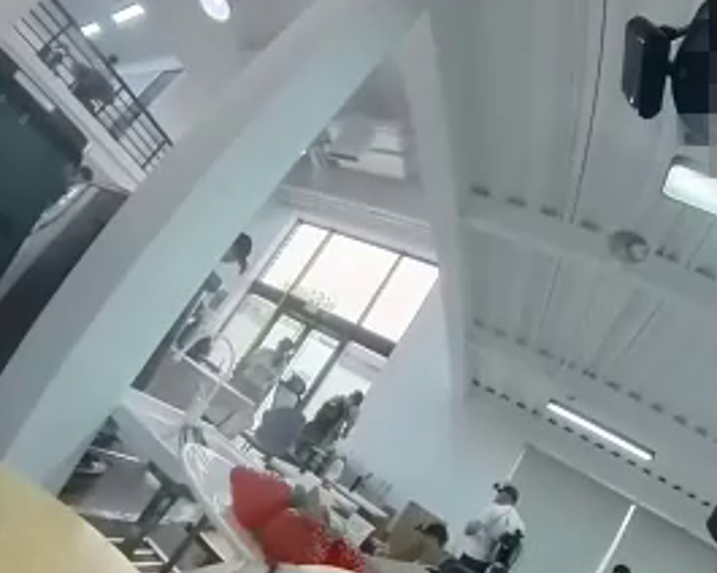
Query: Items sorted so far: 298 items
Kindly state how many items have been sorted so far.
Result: 298 items
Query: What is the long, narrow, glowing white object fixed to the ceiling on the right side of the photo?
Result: A ceiling light.
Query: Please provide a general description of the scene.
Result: The photo shows a tilted view of a bright, high-ceilinged indoor space with white walls, large windows and a ribbed ceiling. Several people are in the background near tables, and bright red items are visible beside a white wire-like container near the bottom. A railing can be seen at the upper left.
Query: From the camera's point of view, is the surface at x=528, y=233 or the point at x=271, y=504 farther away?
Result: The surface at x=528, y=233.
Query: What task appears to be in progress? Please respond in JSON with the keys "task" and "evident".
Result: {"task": null, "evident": false}
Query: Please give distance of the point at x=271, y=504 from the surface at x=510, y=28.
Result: ~207 cm.
